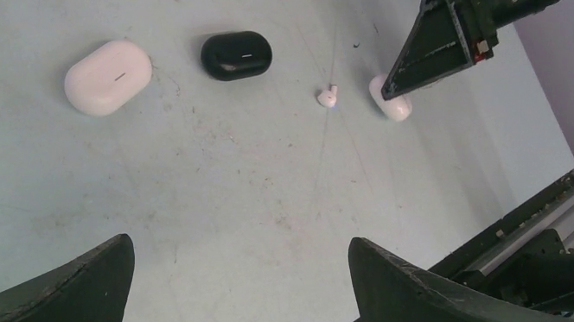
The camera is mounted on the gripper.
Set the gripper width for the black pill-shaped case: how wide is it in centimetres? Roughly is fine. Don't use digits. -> four centimetres
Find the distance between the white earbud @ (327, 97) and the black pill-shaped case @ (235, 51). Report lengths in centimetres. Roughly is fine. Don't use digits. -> ten centimetres
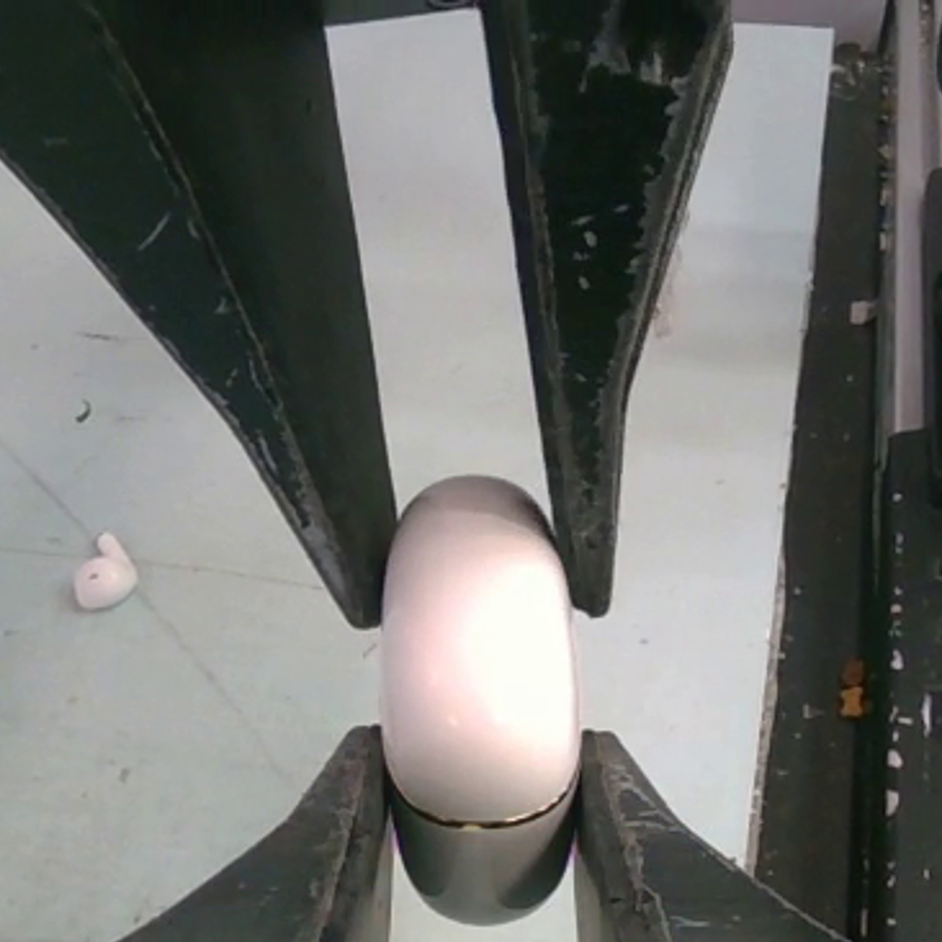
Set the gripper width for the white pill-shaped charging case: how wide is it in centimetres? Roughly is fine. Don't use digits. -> two centimetres
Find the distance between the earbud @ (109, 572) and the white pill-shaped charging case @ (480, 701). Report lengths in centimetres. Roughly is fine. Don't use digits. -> twenty-five centimetres
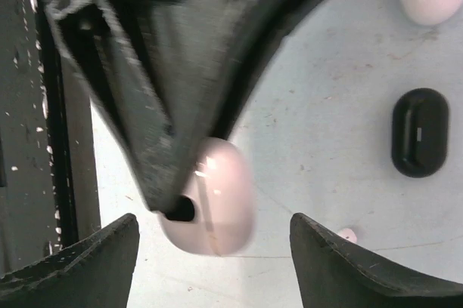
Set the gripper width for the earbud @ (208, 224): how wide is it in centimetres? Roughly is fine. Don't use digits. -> three centimetres
